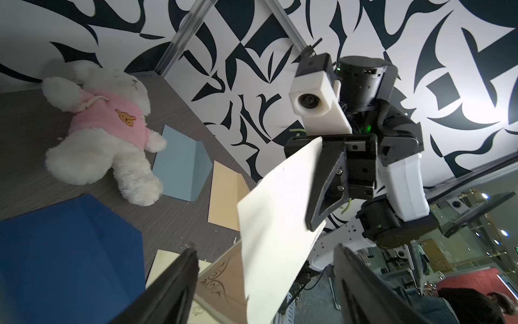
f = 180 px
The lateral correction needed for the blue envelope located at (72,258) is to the left.
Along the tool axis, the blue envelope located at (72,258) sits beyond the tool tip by 12.7 cm.
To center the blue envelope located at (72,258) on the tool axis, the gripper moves 30.5 cm left and 17.9 cm down.
